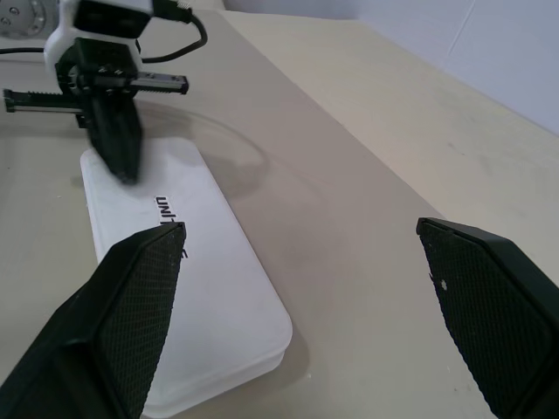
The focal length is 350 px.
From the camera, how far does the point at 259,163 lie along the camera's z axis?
358 mm

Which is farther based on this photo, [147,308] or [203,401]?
[203,401]

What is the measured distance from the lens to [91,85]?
25.0 centimetres

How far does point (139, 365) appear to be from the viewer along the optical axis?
0.07 m

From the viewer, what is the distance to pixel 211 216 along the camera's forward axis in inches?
10.45

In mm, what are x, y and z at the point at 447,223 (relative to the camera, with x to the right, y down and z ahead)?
(45, 4, 90)

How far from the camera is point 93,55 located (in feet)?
0.80

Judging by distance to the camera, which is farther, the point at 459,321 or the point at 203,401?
the point at 203,401

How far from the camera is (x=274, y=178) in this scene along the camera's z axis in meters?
0.34

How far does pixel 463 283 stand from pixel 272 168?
11.39 inches

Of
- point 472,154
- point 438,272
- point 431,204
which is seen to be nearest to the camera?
point 438,272

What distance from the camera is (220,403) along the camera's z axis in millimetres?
188

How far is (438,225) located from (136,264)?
0.246 ft

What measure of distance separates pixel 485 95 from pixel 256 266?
0.73 metres

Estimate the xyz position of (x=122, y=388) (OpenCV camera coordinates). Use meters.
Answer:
(-0.028, 0.033, 0.062)

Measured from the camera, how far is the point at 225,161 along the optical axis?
34.3 centimetres

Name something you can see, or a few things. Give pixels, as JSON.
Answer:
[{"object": "case", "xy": [200, 298]}]
